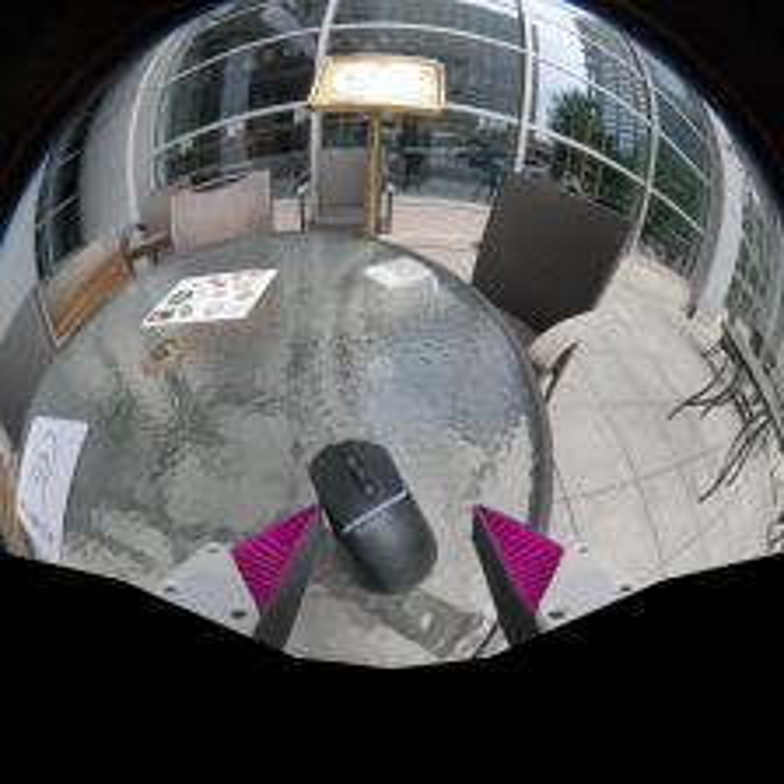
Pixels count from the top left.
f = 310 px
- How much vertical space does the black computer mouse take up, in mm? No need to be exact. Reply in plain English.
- The black computer mouse stands 43 mm high.
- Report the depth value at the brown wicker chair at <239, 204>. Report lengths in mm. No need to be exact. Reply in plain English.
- In this image, the depth of the brown wicker chair at <239, 204> is roughly 1022 mm.
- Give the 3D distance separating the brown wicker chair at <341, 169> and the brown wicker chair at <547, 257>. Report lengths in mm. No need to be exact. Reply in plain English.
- The segment joining the brown wicker chair at <341, 169> and the brown wicker chair at <547, 257> has a length of 1852 mm.
